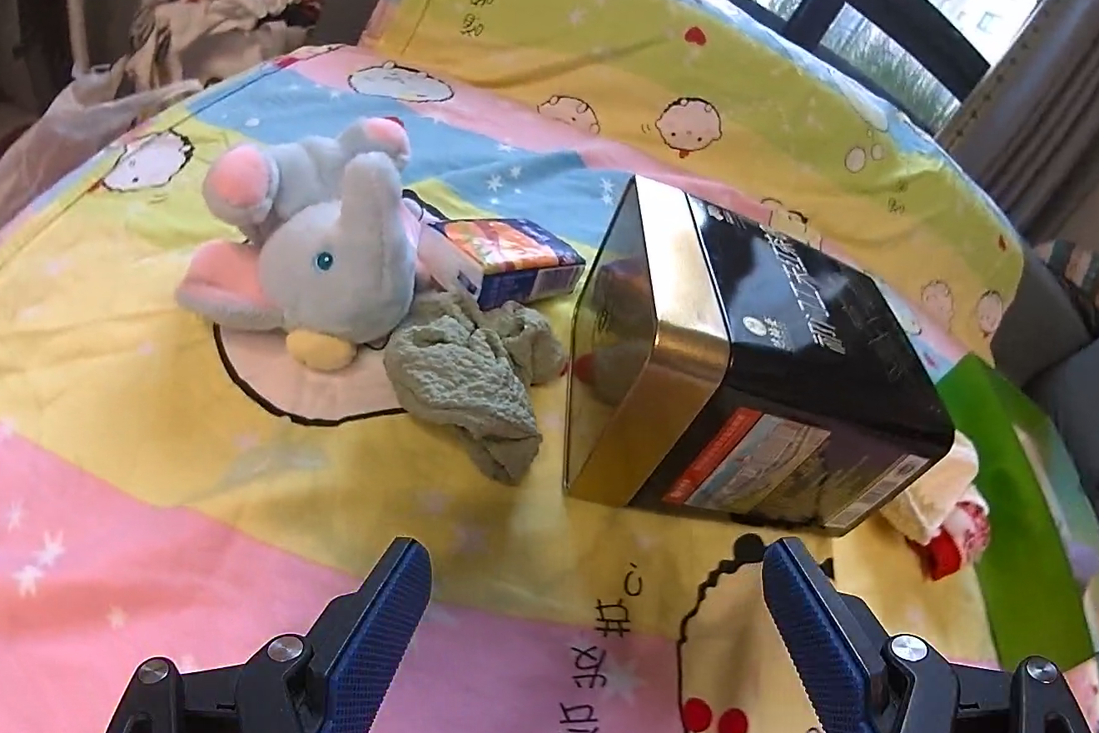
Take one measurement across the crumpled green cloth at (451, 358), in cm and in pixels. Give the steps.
Actual size ≈ 5.6 cm
Edges: (398, 327), (532, 405)
Size in pixels = √((532 − 398)² + (405 − 327)²) = 155 px
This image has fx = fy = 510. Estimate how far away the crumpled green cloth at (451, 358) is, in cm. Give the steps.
Depth = focal length × actual size ÷ size in pixels = 510 × 5.6 ÷ 155 = 18.4 cm
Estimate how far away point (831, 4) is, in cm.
84.2
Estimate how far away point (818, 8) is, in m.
0.858
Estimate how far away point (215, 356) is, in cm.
16.3
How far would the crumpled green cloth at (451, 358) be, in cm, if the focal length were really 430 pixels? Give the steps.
Depth = focal length × actual size ÷ size in pixels = 430 × 5.6 ÷ 155 = 15.5 cm
